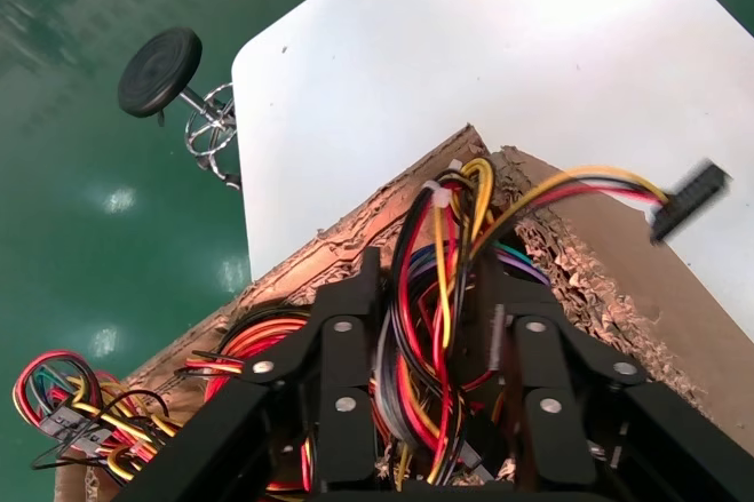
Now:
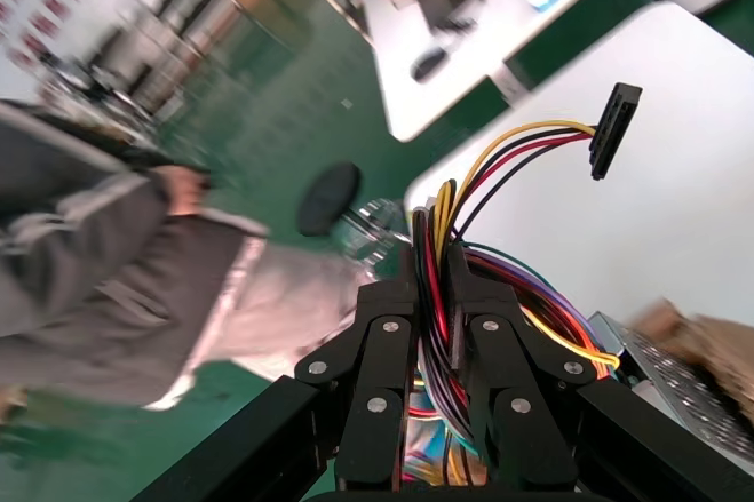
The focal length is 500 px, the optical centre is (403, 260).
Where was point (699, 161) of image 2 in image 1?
[553, 34]
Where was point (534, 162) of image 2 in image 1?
[377, 25]
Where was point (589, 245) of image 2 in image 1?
[425, 124]
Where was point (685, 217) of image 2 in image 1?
[530, 97]
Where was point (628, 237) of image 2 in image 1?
[467, 116]
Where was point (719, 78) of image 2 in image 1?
out of view
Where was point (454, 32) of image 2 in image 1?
out of view
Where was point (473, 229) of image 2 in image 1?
[298, 100]
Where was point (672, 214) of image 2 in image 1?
[516, 92]
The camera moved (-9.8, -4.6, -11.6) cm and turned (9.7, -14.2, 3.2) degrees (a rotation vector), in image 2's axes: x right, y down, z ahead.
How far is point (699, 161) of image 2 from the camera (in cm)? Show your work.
In image 1: (553, 34)
Lens distortion: small
Corrected for the turn = (553, 34) rotated by (-9.7, 14.2, -3.2) degrees = (675, 100)
Parallax in y = 100 - 161 = -61 px
Pixels from centre = 100 - 260 = -160 px
Depth = (focal length × move down - pixels from centre × move ahead) / parallax = (500 × (-4.6) - (-160) × (-11.6)) / (-61) = (-2300 - 1856) / (-61) = -4156 / (-61) = 68.1 cm
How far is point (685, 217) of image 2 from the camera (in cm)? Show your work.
In image 1: (530, 97)
Lens distortion: small
Corrected for the turn = (530, 97) rotated by (-9.7, 14.2, -3.2) degrees = (657, 165)
Parallax in y = 165 - 217 = -52 px
Pixels from centre = 165 - 260 = -95 px
Depth = (focal length × move down - pixels from centre × move ahead) / parallax = (500 × (-4.6) - (-95) × (-11.6)) / (-52) = (-2300 - 1102) / (-52) = -3402 / (-52) = 65.4 cm
